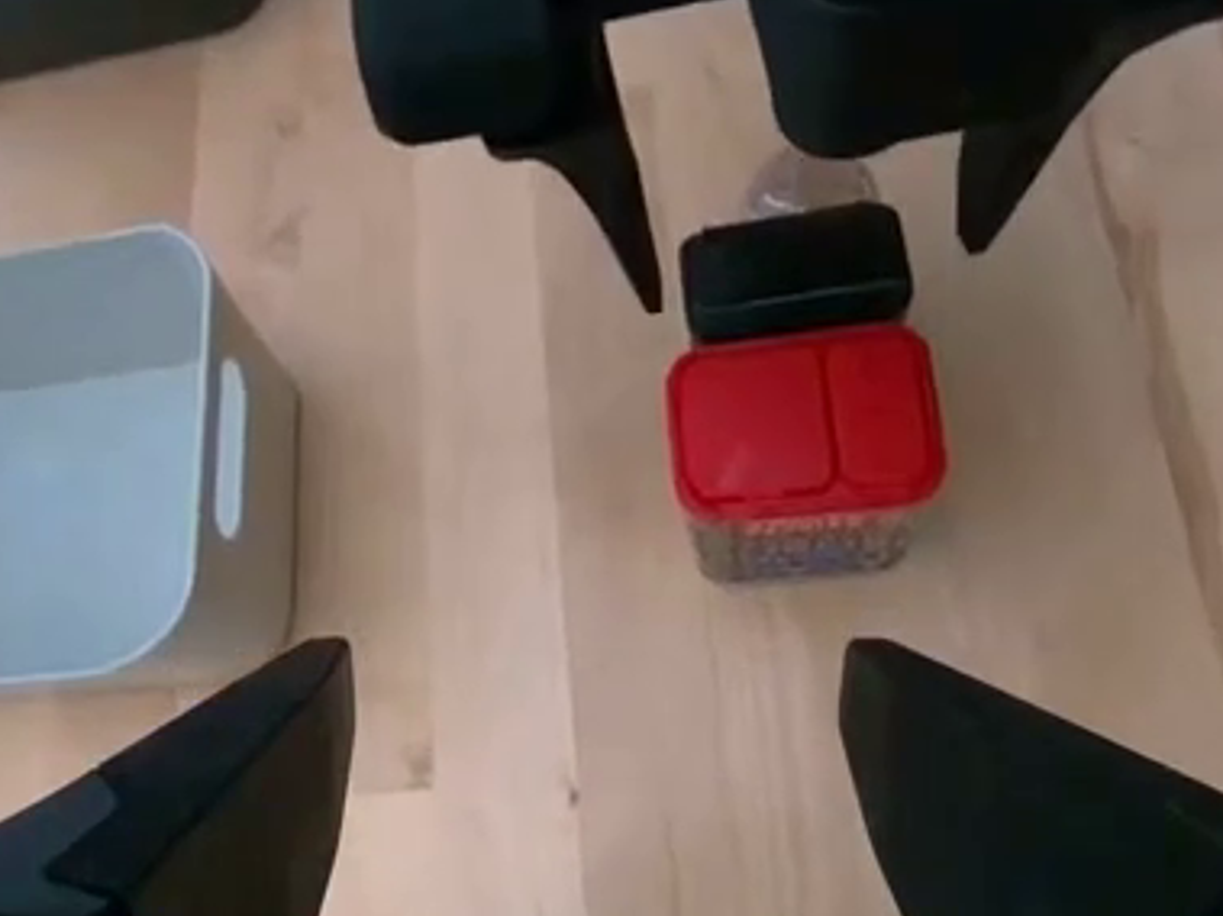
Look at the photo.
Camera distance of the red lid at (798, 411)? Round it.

26cm

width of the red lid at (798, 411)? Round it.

6cm

